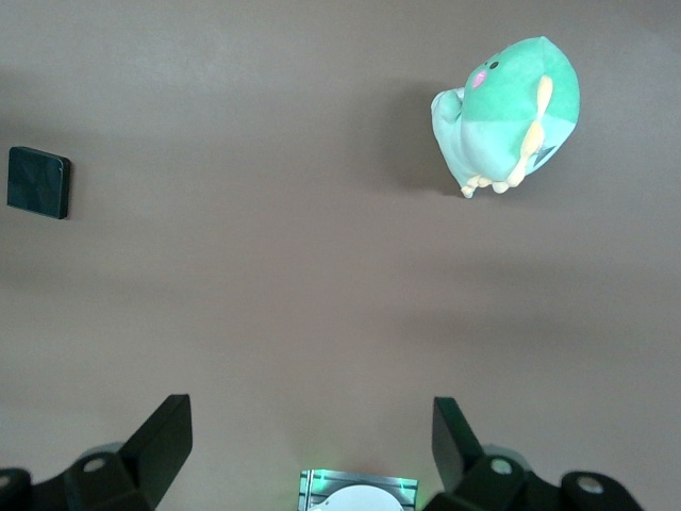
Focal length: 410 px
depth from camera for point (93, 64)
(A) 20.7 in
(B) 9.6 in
A
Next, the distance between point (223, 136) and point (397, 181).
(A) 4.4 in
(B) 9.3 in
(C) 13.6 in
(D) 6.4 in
B
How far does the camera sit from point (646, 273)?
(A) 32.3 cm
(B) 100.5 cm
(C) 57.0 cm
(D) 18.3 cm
C
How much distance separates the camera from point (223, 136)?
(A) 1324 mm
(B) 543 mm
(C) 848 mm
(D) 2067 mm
B
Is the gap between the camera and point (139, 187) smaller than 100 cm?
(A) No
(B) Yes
B
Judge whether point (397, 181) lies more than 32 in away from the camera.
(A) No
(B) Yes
A
